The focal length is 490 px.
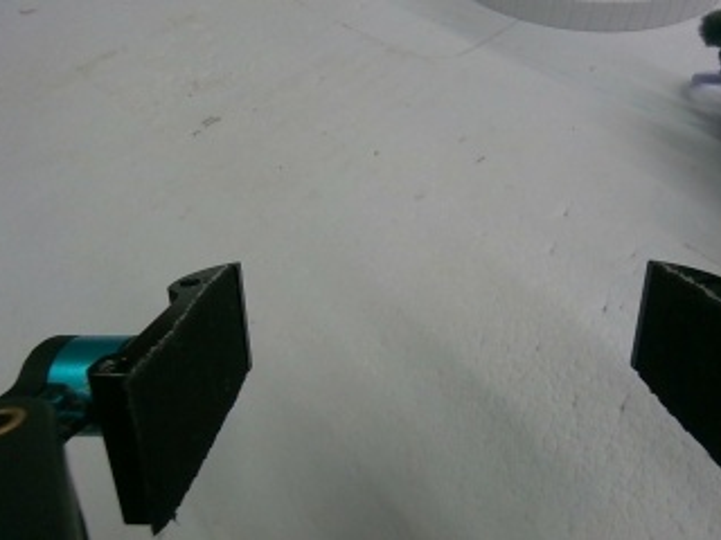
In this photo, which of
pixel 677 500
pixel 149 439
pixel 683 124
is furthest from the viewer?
pixel 683 124

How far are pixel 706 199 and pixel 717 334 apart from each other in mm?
131

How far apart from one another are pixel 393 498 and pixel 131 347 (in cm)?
8.5

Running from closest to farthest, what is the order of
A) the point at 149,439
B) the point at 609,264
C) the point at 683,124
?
1. the point at 149,439
2. the point at 609,264
3. the point at 683,124

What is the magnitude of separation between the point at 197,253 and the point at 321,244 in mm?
46

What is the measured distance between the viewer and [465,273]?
0.167m

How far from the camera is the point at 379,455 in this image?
13.5 centimetres

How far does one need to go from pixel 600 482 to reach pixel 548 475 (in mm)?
13

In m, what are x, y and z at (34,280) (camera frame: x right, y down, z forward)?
(-0.118, 0.004, 0.183)

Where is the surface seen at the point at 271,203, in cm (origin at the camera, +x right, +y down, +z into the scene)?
(-3.5, -2.6, 19.5)

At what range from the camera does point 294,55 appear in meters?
0.259

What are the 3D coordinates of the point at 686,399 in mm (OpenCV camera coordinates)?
(58, 23, 84)

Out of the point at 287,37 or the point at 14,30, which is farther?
the point at 14,30

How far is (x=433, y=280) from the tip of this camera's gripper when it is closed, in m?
0.055

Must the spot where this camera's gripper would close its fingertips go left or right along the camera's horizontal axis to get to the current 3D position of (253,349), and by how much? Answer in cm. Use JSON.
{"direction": "left", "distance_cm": 4.9}

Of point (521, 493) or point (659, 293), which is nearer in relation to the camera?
point (659, 293)

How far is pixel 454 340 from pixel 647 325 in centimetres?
6.5

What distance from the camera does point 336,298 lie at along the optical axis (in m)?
0.165

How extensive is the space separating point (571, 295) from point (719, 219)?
7.0 cm

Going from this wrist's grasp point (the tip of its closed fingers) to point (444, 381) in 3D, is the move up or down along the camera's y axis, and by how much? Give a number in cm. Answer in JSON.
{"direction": "down", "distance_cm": 2.7}

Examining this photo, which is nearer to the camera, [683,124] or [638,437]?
[638,437]

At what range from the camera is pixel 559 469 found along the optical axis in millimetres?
127

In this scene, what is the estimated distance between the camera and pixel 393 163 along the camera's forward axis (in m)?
0.203

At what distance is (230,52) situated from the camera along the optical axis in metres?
0.266

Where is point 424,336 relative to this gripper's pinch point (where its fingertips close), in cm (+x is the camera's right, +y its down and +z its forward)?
(0.5, 1.5, 4.2)

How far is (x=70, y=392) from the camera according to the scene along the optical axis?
0.071 m

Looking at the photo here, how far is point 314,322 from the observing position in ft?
0.525
